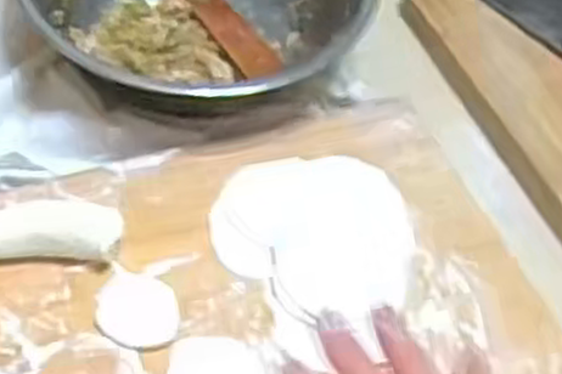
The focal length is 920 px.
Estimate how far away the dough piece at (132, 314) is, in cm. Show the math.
Edge pixels: (94, 309), (179, 309)
True size ≈ 4.0 cm
Size in pixels = 179 - 94 = 85 px
Distance = focal length * true size / size in pixels = 920 * 4.0 / 85 = 43.3 cm
